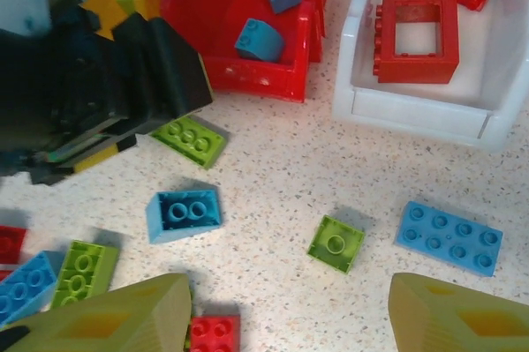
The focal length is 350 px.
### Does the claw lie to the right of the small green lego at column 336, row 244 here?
No

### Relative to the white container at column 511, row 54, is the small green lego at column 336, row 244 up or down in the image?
Down

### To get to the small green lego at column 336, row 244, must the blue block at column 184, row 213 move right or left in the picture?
Right

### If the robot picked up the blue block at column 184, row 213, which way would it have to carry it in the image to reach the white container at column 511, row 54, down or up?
Up

